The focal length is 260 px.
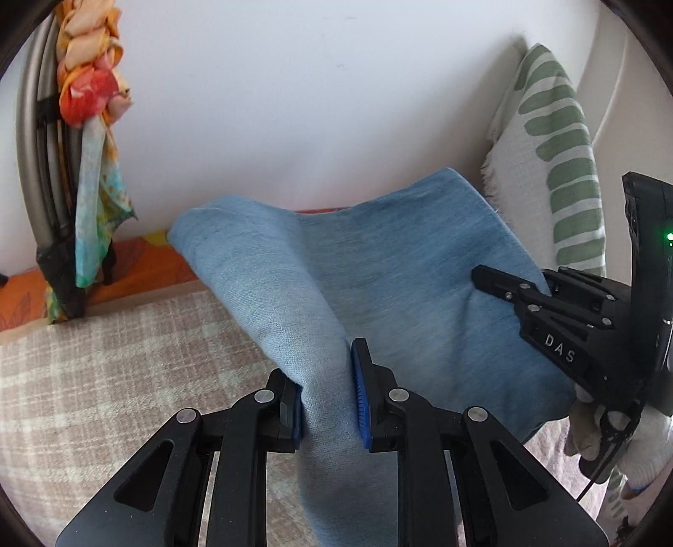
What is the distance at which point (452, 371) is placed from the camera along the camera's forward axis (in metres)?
0.150

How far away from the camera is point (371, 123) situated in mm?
249

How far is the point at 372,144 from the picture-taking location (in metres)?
0.274

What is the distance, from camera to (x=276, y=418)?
7.3cm

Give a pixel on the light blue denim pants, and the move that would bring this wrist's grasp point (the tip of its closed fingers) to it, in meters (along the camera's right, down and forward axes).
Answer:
[377,269], offset (0.032, -0.042, 0.052)

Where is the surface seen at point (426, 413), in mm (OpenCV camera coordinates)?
(28, 41, 67)

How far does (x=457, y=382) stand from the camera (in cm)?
14.7

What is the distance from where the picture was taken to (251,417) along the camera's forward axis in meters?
0.066

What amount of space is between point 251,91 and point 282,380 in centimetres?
20.9

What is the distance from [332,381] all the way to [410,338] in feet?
0.277

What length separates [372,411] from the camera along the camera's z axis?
73 mm

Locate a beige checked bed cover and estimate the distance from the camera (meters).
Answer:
(127, 358), 0.130 meters

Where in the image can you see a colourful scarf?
(97, 126)

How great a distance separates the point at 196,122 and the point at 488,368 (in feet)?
0.944

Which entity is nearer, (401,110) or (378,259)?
(378,259)

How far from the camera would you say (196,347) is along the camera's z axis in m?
0.156

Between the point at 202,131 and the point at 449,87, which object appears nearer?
the point at 202,131

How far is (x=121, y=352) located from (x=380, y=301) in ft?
0.613

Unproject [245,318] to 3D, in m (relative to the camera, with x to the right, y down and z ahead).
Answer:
(-0.037, 0.017, 0.106)

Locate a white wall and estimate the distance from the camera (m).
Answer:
(295, 106), 0.194 m

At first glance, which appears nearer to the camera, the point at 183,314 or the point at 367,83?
the point at 183,314
